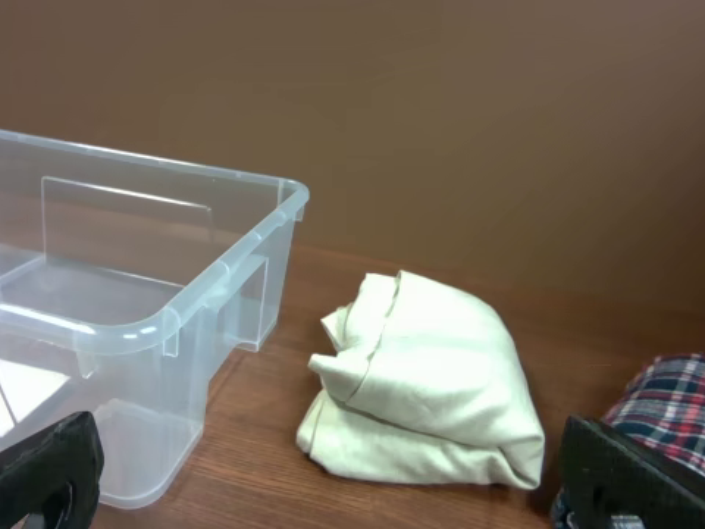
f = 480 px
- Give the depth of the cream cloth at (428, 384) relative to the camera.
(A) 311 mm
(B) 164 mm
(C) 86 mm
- A
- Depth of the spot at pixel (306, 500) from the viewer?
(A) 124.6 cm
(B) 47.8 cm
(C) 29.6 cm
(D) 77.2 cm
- C
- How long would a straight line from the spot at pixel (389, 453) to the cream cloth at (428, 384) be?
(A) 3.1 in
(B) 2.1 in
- B
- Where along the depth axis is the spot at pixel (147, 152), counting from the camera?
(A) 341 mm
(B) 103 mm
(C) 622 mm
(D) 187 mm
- C
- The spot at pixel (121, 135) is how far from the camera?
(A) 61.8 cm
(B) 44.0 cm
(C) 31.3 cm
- A
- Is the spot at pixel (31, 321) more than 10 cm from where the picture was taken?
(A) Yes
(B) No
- A
